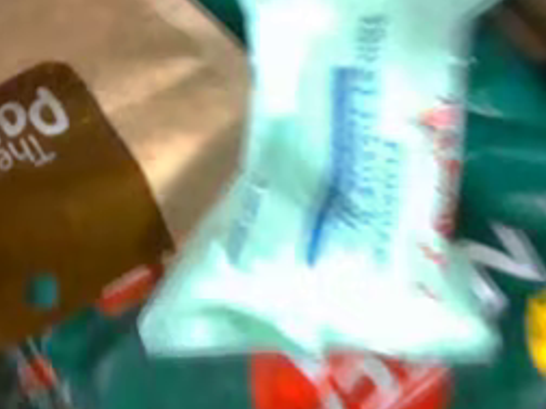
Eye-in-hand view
the pale mint packet @ x=349, y=146 distance from lens:
16.0 cm
sensor-to-pixel x=352, y=200 distance:
16.1 cm
Euclidean pixel x=9, y=124–pixel x=447, y=31:
11.2 cm
